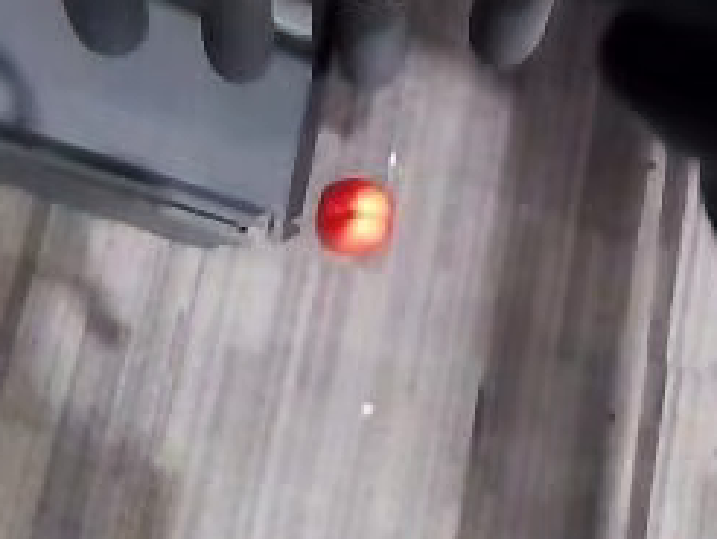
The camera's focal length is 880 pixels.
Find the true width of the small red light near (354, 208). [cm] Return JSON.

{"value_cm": 5.5}

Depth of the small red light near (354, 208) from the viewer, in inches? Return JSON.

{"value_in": 26.2}

